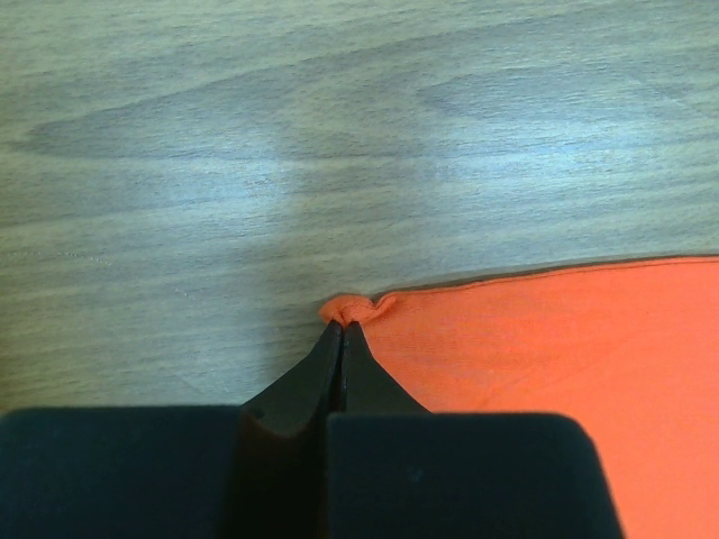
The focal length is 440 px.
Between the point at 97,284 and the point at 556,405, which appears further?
the point at 556,405

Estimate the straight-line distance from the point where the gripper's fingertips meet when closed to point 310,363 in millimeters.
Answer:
46

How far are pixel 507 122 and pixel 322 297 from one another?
0.082 m

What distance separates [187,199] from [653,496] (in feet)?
0.710

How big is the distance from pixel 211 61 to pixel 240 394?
110mm

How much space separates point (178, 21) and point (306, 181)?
0.188ft

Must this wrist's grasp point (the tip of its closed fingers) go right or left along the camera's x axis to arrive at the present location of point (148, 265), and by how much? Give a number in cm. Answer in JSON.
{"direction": "left", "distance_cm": 6.3}

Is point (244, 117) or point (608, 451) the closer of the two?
point (244, 117)

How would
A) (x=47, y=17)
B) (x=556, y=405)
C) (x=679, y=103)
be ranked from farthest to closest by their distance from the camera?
(x=556, y=405), (x=679, y=103), (x=47, y=17)

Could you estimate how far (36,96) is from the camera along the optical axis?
12.7 centimetres

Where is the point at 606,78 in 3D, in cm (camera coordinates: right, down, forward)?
(7.7, -6.3, 13.8)

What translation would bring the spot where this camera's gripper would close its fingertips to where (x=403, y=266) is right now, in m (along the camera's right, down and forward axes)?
(0.020, -0.022, 0.000)

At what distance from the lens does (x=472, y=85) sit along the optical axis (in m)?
0.136

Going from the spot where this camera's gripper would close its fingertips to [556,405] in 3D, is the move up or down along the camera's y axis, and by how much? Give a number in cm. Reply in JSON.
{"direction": "down", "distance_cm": 3.1}

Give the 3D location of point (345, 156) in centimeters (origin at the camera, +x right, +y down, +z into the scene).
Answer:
(-0.5, -3.7, 13.8)

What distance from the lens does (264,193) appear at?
5.48 inches

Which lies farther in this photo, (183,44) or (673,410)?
(673,410)

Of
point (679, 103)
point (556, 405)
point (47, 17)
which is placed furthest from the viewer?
point (556, 405)

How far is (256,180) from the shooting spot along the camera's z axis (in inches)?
5.43

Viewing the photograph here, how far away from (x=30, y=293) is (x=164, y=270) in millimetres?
44

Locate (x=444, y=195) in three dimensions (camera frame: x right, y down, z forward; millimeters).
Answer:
(27, -26, 144)

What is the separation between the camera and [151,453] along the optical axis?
0.032m

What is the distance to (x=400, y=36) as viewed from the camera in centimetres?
13.0

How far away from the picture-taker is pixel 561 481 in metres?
0.030

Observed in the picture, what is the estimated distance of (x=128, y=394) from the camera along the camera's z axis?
0.154 metres

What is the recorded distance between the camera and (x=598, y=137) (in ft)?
0.470

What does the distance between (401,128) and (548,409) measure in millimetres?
118
